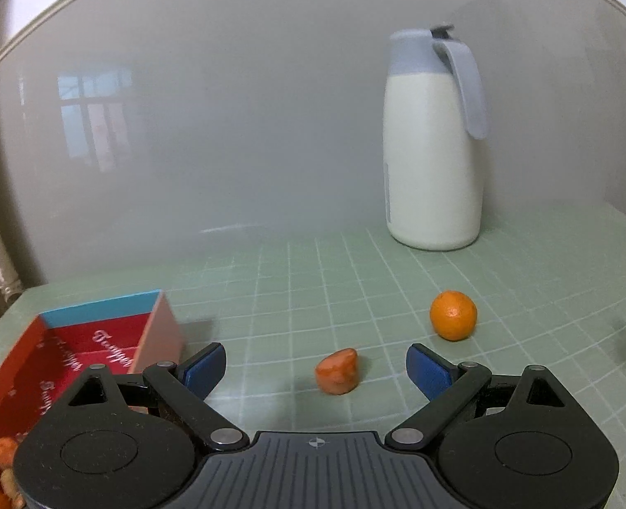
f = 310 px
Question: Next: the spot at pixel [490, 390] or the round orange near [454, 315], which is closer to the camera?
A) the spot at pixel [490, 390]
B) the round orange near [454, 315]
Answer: A

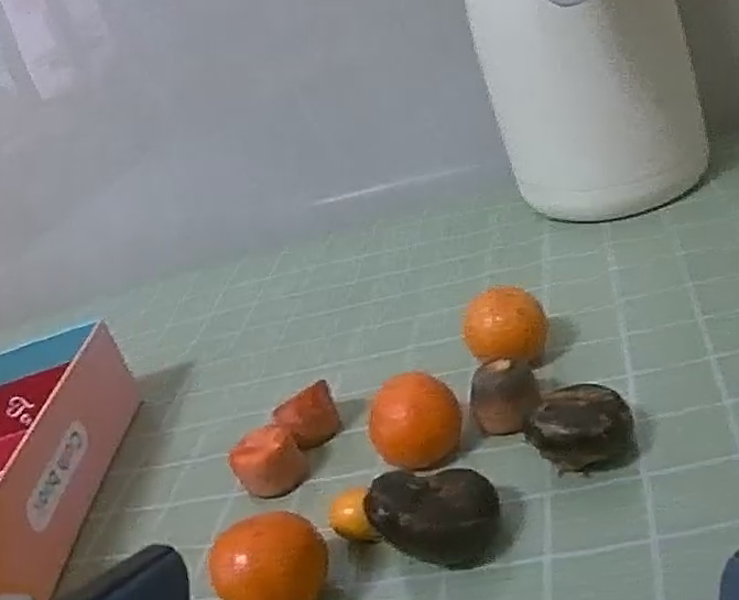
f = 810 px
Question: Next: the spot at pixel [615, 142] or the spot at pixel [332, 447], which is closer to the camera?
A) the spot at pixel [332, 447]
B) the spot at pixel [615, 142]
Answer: A

